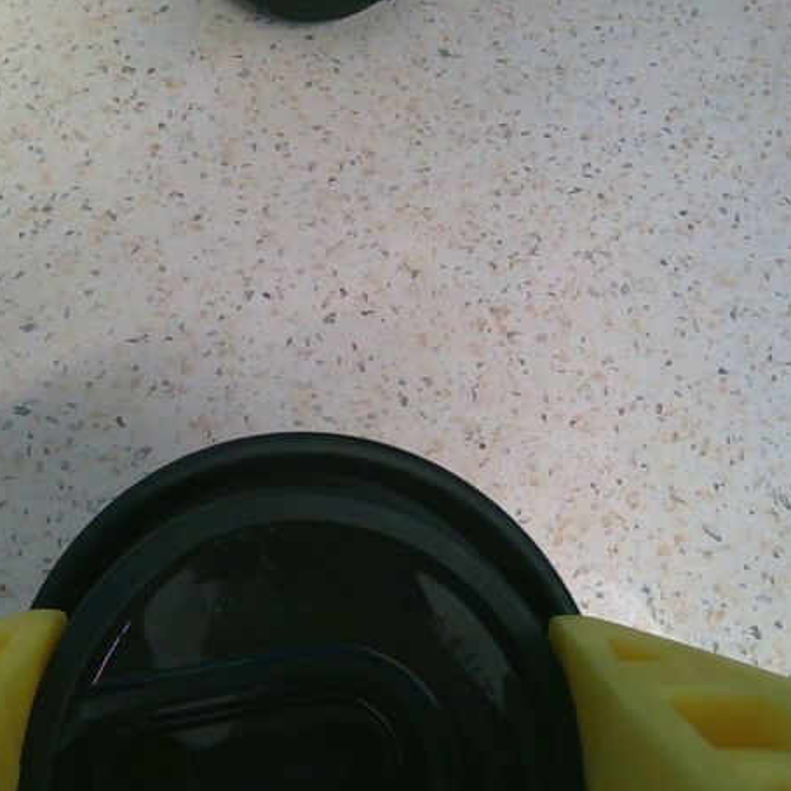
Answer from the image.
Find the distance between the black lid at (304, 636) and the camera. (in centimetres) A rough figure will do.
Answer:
9
